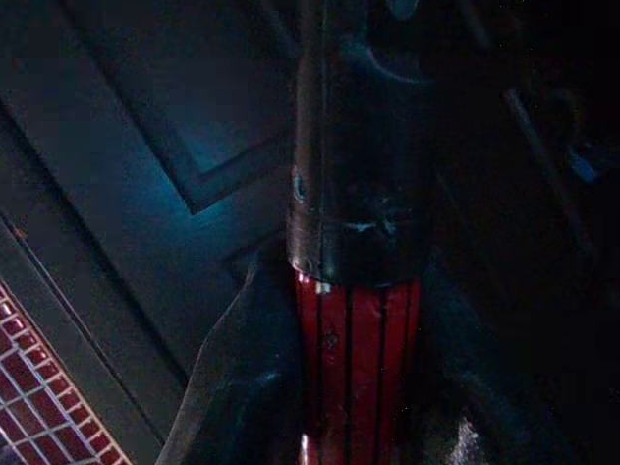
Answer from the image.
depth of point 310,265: 62mm
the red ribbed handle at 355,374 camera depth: 64mm
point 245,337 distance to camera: 60mm
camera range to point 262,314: 63mm
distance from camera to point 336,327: 64mm
